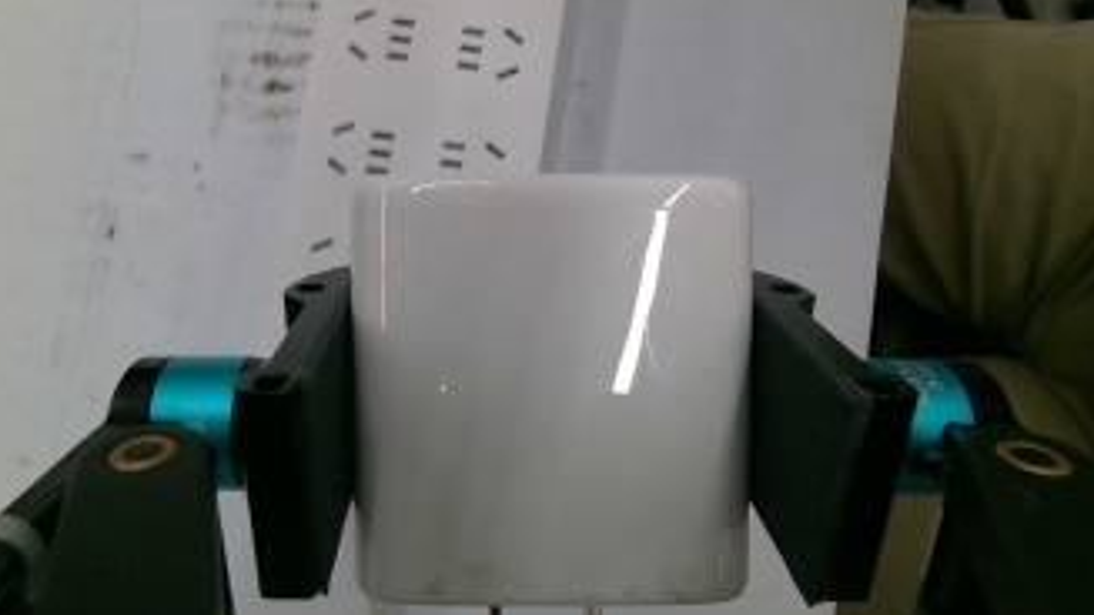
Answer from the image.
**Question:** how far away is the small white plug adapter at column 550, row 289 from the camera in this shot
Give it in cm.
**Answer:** 7.4 centimetres.

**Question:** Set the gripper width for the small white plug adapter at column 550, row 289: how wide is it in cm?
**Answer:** 4.0 centimetres.

